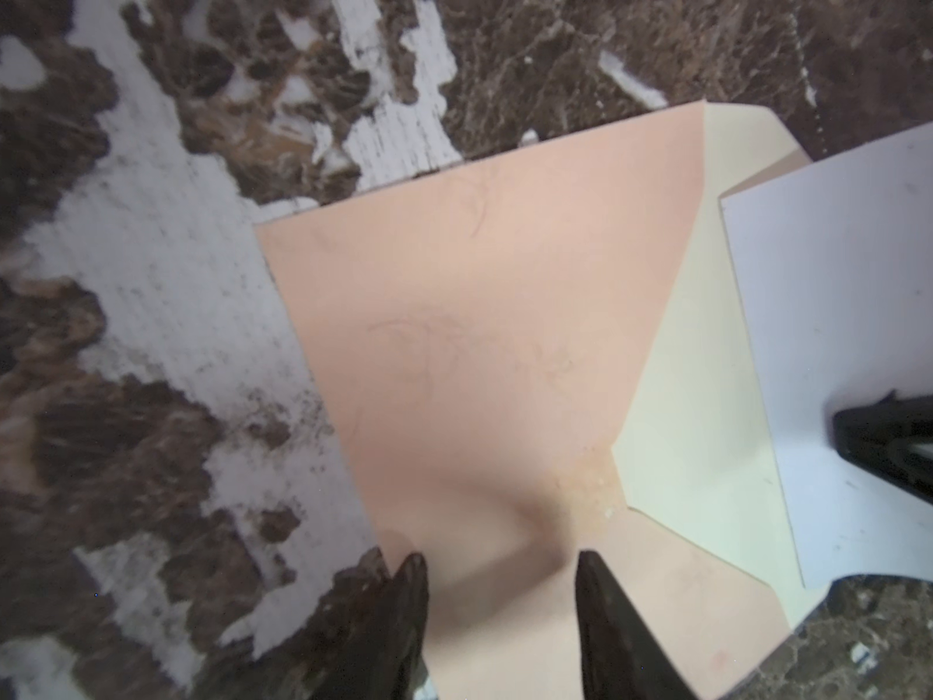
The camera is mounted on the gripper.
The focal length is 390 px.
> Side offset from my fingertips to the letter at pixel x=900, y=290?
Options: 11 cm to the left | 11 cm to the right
11 cm to the right
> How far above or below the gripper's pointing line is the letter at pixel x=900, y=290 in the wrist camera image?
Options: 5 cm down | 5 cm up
5 cm up
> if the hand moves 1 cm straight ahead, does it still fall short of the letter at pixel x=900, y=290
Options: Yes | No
Yes
